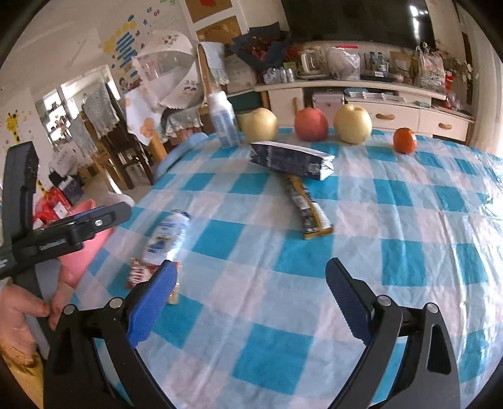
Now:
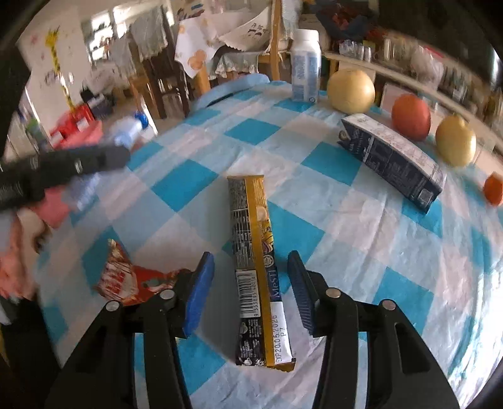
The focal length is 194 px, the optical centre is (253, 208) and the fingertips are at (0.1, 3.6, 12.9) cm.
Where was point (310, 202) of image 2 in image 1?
[236, 212]
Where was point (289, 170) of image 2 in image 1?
[222, 198]
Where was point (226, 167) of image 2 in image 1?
[185, 209]
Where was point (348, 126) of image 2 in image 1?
[254, 146]
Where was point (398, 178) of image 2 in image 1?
[293, 167]
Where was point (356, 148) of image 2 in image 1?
[262, 159]
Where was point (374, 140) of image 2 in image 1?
[271, 148]
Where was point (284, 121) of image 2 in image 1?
[217, 167]
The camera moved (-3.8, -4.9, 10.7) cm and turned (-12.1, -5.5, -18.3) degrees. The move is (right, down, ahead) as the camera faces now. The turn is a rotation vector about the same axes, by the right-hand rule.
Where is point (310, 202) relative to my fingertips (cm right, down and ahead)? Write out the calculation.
In image 1: (236, 212)
Lens distortion: small
Corrected for the turn = (236, 212) rotated by (12.1, 5.5, 18.3) degrees = (260, 169)
Parallax in x = 260 − 310 = -50 px
Pixels from centre = 260 − 253 = 7 px
Depth = (focal length × move right − pixels from centre × move ahead) / parallax = (194 × (-3.8) − 7 × 10.7) / (-50) = (-737.2 − 74.9) / (-50) = -812.1 / (-50) = 16.2 cm
Right of the camera ≈ 5.0 cm
Down from the camera ≈ -0.5 cm
Offset = (right, down, depth) − fingertips = (5.0, -0.5, 16.2) − (0.1, 3.6, 12.9) = (4.9, -4.1, 3.3) cm
Is that point where the fingertips would close? no
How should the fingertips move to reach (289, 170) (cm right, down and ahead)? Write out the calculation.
In image 1: (222, 198)
Lens distortion: small
Corrected for the turn = (222, 198) rotated by (12.1, 5.5, 18.3) degrees = (251, 150)
Parallax in x = 251 − 289 = -38 px
Pixels from centre = 251 − 253 = -2 px
Depth = (focal length × move right − pixels from centre × move ahead) / parallax = (194 × (-3.8) − (-2) × 10.7) / (-38) = (-737.2 − (-21.4)) / (-38) = -715.8 / (-38) = 18.8 cm
Right of the camera ≈ 3.6 cm
Down from the camera ≈ -3.8 cm
Offset = (right, down, depth) − fingertips = (3.6, -3.8, 18.8) − (0.1, 3.6, 12.9) = (3.5, -7.4, 5.9) cm
Is that point where the fingertips would close? no
